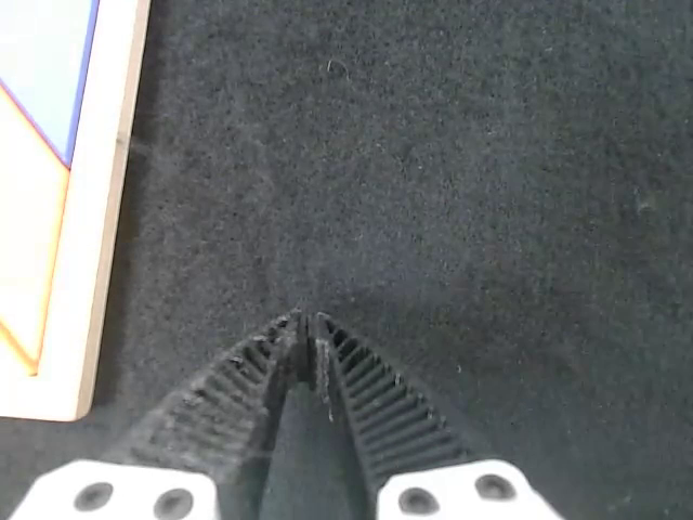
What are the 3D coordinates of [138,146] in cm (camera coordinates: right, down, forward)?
(-6.3, -3.3, 15.5)

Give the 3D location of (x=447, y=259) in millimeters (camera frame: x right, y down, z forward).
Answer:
(34, 2, 157)

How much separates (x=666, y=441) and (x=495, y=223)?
0.089 m

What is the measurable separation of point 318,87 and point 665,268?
5.01 inches

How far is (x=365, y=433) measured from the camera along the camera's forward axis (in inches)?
3.68

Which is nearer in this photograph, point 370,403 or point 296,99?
point 370,403

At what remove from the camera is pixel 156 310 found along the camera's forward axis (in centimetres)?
15.1

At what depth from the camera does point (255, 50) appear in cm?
15.8

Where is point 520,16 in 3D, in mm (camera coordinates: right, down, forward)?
(60, -78, 164)

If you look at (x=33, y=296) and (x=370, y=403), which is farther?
(x=33, y=296)

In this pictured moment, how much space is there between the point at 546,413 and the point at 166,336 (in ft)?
0.397

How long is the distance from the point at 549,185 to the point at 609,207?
0.021 metres

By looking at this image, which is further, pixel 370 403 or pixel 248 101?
pixel 248 101

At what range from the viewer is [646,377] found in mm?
159

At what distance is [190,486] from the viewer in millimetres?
77

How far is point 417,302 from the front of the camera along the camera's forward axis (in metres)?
0.156

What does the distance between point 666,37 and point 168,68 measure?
0.166 m

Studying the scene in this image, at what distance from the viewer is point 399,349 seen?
0.155 metres

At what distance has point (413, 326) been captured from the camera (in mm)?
155

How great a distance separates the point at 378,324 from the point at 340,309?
0.042 feet

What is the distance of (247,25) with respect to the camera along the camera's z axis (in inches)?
6.25
